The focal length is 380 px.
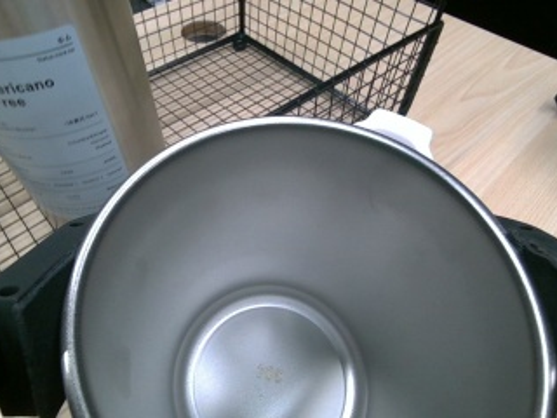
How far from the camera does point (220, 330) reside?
103mm

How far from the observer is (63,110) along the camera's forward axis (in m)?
0.16

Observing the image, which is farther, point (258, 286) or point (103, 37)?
point (103, 37)

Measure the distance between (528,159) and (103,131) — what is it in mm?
327

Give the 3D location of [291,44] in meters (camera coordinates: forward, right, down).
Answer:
(0.413, 0.014, -0.180)

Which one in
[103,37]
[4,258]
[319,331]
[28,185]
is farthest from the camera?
[4,258]

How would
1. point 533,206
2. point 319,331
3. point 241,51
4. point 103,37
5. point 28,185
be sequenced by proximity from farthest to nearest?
point 241,51 > point 533,206 > point 28,185 > point 103,37 > point 319,331

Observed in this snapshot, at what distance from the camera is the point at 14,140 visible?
0.16 metres

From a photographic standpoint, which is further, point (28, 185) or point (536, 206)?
point (536, 206)

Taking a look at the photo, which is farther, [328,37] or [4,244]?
[328,37]

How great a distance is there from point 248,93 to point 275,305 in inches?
10.98

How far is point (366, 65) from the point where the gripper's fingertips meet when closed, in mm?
140

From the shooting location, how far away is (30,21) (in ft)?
0.42

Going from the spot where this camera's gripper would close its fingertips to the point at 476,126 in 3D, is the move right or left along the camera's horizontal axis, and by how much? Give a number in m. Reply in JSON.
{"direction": "right", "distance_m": 0.172}

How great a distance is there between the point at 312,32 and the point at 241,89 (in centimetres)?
13.8

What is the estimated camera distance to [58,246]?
0.237 feet

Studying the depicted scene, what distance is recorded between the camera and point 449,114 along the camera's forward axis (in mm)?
353

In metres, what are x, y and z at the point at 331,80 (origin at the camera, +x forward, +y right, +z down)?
(0.202, 0.028, -0.068)

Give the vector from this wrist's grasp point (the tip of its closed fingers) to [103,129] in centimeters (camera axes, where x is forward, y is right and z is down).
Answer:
(6.1, -8.8, -4.4)

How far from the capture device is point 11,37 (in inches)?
5.02

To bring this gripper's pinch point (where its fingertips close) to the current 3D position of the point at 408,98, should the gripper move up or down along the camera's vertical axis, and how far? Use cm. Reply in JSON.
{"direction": "up", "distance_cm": 9.2}

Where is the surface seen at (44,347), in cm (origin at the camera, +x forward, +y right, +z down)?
(6.3, -4.1, 2.4)

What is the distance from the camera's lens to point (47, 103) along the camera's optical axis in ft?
0.49

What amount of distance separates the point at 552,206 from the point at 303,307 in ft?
0.90

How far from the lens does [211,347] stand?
0.333ft

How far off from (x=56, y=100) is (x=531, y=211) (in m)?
0.32

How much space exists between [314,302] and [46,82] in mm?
133
